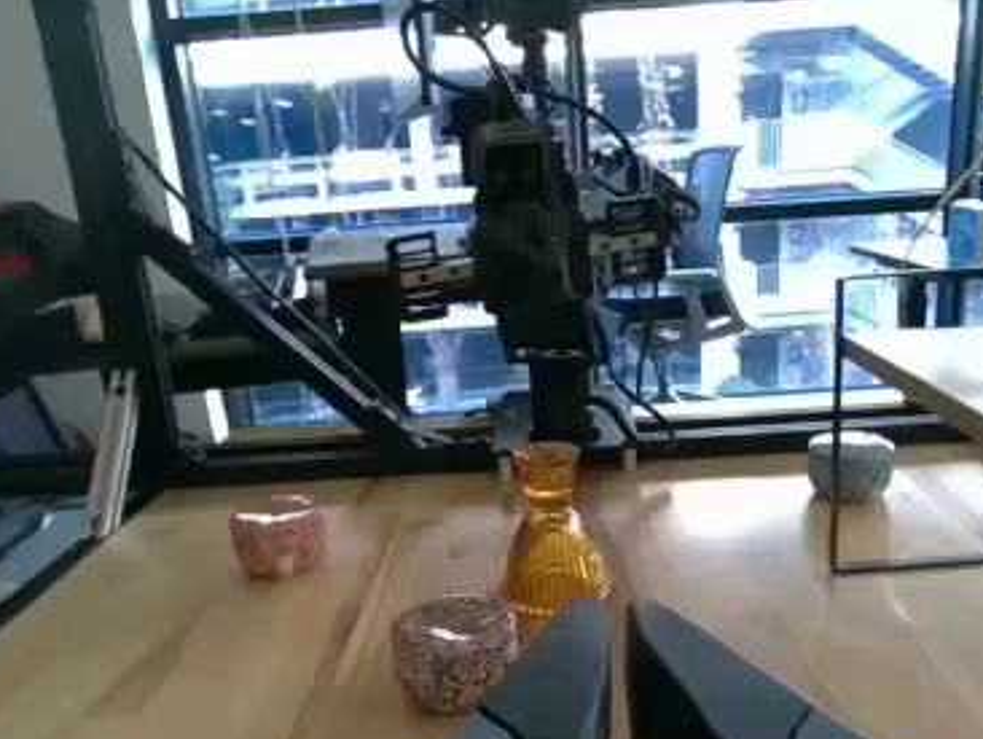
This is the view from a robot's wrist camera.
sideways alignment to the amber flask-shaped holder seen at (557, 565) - 5 mm to the left
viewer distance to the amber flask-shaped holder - 514 mm
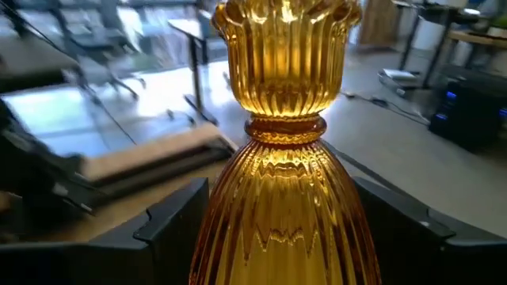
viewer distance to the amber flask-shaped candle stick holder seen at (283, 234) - 69 mm
